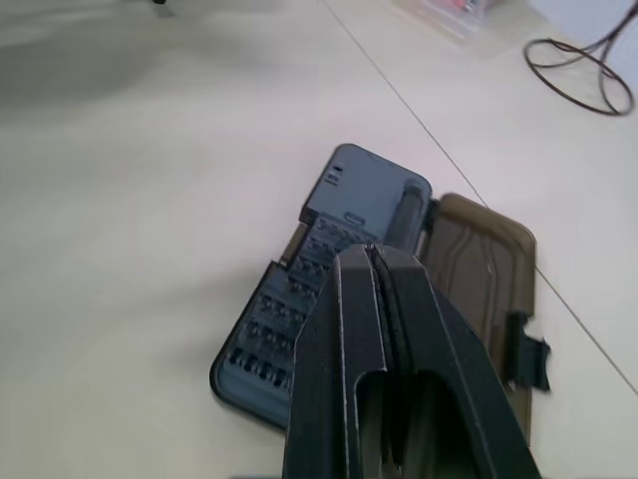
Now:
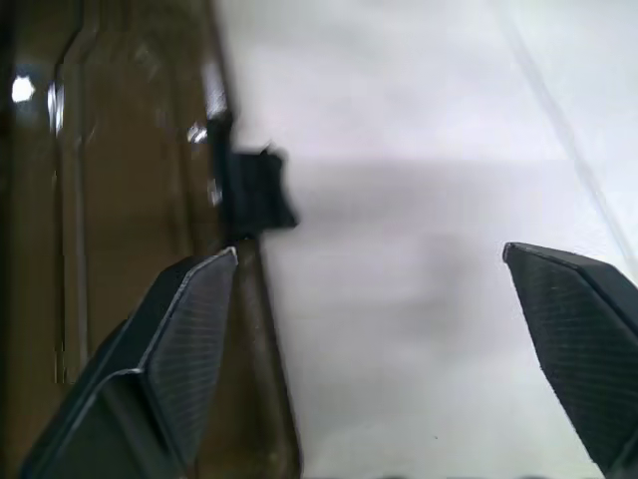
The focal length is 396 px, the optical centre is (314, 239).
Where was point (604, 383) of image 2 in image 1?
on the gripper
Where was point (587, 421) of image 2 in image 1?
on the gripper
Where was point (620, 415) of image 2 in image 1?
on the gripper
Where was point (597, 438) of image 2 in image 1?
on the gripper
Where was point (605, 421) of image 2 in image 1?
on the gripper
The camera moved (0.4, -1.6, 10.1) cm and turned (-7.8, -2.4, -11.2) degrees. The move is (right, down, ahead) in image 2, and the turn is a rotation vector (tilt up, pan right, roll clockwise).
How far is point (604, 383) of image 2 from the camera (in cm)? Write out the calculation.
Same point in image 1: it moves with the camera, so can't triangulate
Depth ≈ 6.5 cm
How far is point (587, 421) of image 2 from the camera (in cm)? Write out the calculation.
Same point in image 1: it moves with the camera, so can't triangulate
Depth ≈ 7.0 cm
